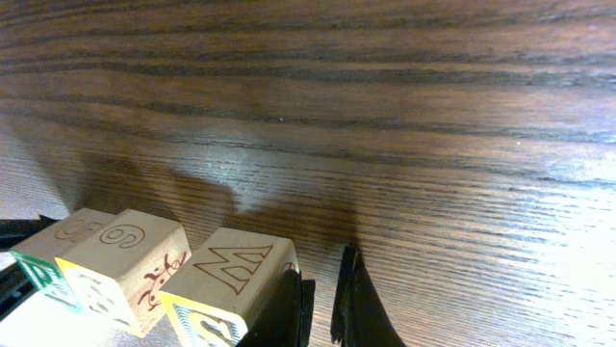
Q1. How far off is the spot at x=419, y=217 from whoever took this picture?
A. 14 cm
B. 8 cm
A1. B

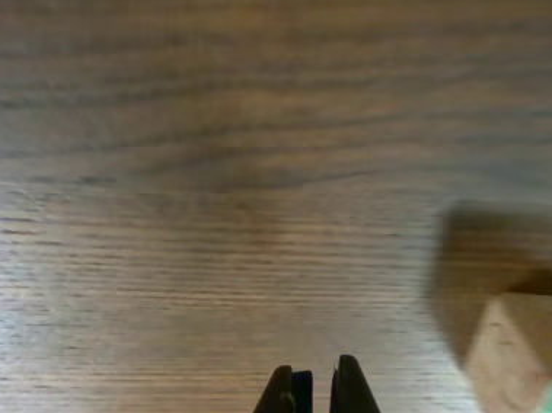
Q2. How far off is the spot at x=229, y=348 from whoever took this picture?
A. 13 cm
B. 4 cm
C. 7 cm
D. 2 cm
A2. A

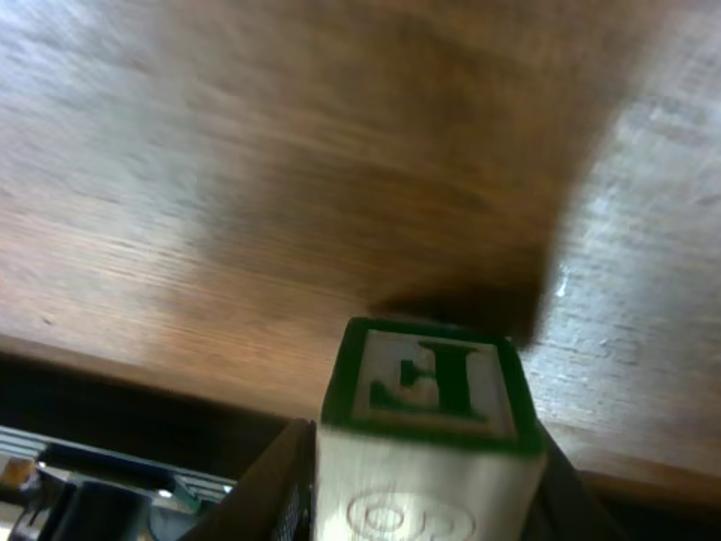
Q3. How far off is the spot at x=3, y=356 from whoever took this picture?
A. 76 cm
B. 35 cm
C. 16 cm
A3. C

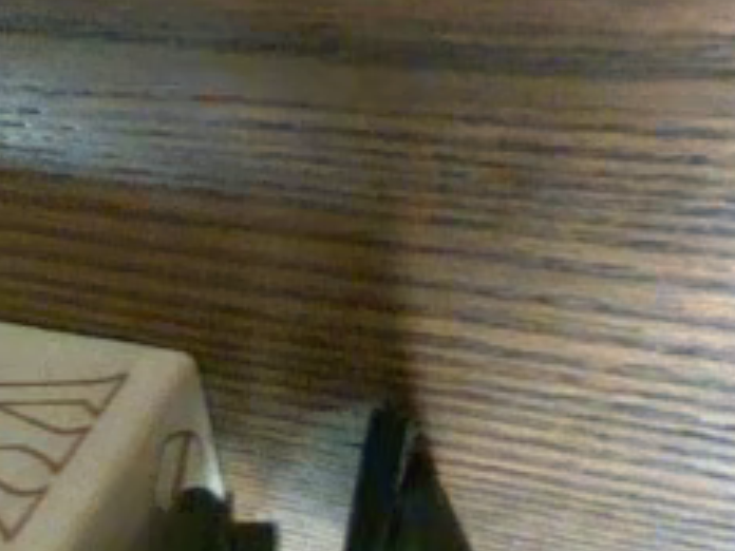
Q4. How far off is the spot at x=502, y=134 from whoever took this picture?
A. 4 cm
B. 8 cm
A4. B

